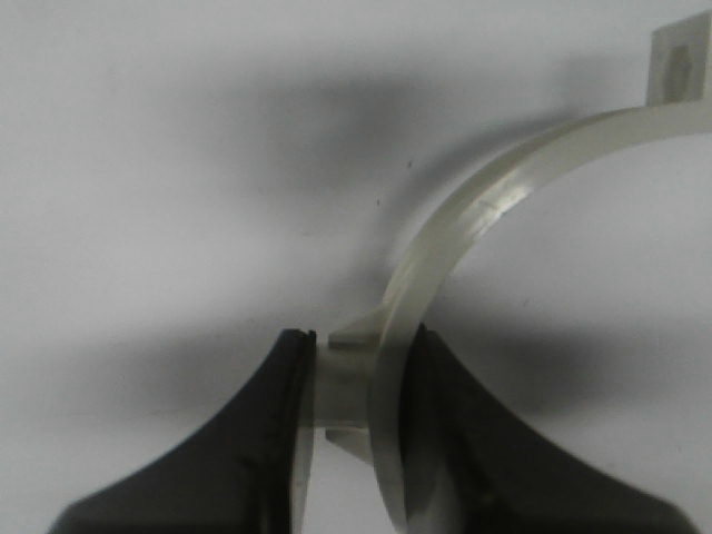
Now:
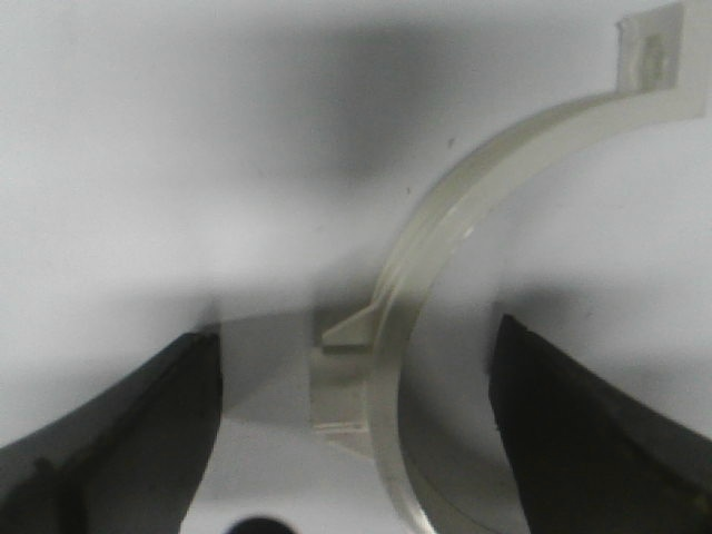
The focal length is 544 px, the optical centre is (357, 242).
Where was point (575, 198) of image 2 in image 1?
[513, 207]
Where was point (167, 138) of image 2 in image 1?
[183, 162]
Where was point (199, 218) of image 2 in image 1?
[208, 227]
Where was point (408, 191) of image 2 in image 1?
[378, 203]
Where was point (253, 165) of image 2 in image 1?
[252, 183]
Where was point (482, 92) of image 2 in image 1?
[434, 124]
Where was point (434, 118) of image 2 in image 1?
[397, 144]
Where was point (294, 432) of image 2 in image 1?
hidden
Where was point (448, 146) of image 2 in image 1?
[409, 166]
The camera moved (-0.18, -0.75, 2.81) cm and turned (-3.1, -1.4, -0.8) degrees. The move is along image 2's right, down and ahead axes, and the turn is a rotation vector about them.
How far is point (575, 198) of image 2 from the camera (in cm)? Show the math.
In image 1: (513, 207)
Lens distortion: small
Without the rotation = (513, 207) rotated by (3.1, 1.4, 0.8) degrees = (529, 179)
Shift in x = 529 − 575 = -46 px
Pixels from centre = 529 − 357 = 172 px
Depth = (focal length × move right − pixels from centre × move ahead) / shift = (544 × (-0.18) − 172 × 2.81) / (-46) = (-97.92 − 483.32) / (-46) = -581.24 / (-46) = 12.6 cm
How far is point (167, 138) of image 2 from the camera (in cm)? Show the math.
In image 1: (183, 162)
Lens distortion: small
Without the rotation = (183, 162) rotated by (3.1, 1.4, 0.8) degrees = (197, 130)
Shift in x = 197 − 167 = 30 px
Pixels from centre = 197 − 357 = -160 px
Depth = (focal length × move right − pixels from centre × move ahead) / shift = (544 × (-0.18) − (-160) × 2.81) / 30 = (-97.92 − (-449.6)) / 30 = 351.68 / 30 = 11.7 cm
